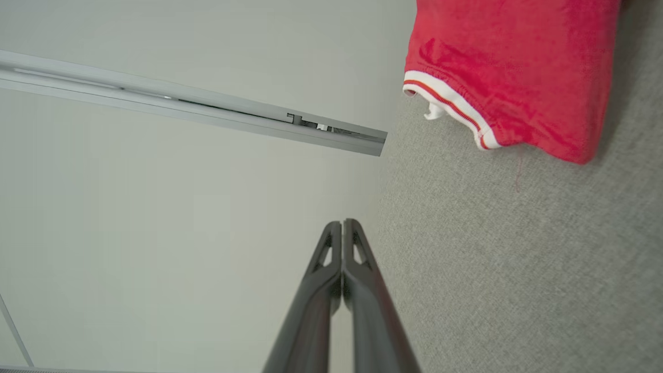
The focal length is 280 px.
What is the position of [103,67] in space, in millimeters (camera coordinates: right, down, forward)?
(-291, -152, 350)

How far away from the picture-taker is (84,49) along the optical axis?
13.24 inches

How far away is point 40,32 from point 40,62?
0.040 m

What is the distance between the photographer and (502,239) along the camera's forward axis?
0.575 feet

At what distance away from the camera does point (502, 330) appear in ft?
0.537

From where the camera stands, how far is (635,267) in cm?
10.7

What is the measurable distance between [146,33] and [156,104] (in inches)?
3.60

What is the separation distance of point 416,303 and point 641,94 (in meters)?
0.211

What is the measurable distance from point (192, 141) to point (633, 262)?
0.466m

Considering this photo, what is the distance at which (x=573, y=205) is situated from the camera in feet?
0.451

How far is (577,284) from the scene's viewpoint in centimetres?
12.8

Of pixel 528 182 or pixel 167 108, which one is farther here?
pixel 167 108

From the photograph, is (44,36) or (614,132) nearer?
(614,132)

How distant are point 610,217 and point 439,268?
0.408 ft

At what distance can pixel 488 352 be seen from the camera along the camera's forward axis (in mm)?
171

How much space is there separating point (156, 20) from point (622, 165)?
440 millimetres

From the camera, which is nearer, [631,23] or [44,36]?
[631,23]

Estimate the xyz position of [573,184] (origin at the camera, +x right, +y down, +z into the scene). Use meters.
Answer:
(0.126, -0.001, 0.139)

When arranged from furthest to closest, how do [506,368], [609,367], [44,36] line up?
[44,36] > [506,368] > [609,367]

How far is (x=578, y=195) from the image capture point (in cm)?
13.6

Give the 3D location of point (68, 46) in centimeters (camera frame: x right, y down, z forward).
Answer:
(-32.6, -17.3, 33.3)

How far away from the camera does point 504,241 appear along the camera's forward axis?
0.173 m

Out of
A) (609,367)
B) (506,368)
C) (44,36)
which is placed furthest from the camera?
(44,36)
